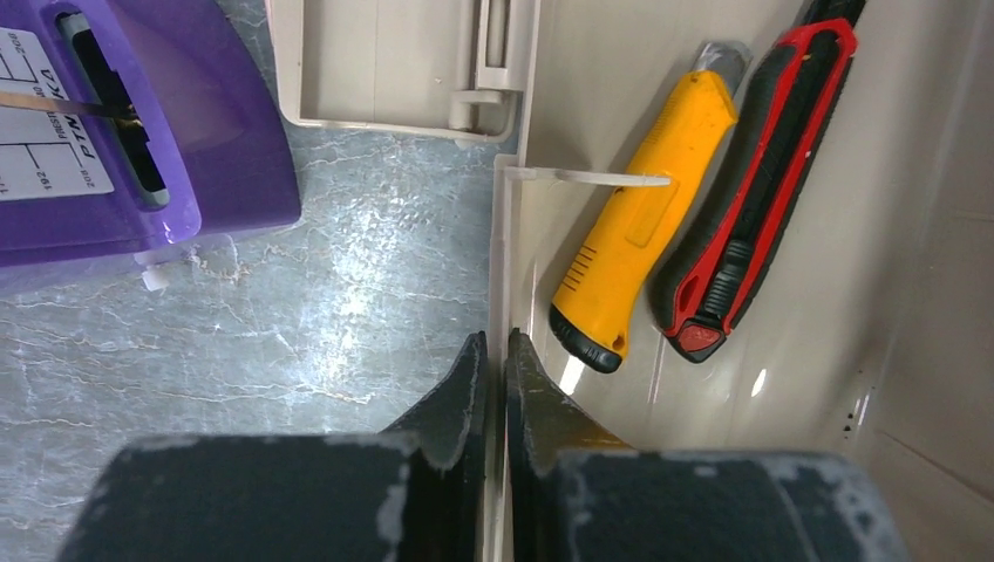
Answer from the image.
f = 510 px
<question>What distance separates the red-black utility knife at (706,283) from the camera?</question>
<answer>20.9 cm</answer>
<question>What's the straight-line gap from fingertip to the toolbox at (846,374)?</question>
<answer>19.5 cm</answer>
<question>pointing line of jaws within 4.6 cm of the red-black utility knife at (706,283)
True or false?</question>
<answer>false</answer>
